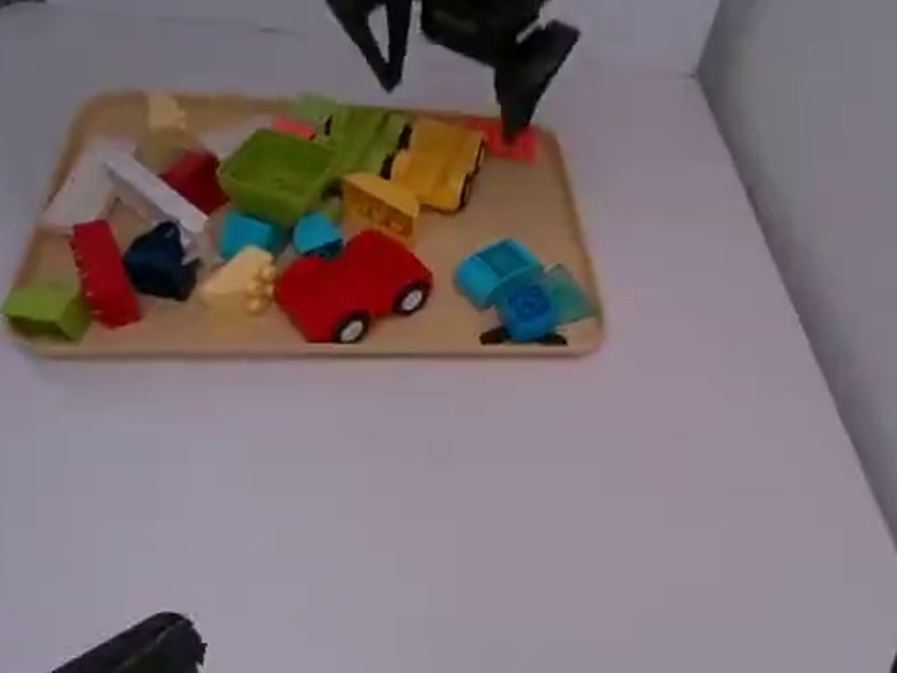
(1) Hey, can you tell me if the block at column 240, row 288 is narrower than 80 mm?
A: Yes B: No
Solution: A
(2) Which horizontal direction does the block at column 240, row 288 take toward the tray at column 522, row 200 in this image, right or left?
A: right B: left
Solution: A
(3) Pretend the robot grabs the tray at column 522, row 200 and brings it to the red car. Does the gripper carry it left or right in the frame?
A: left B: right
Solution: A
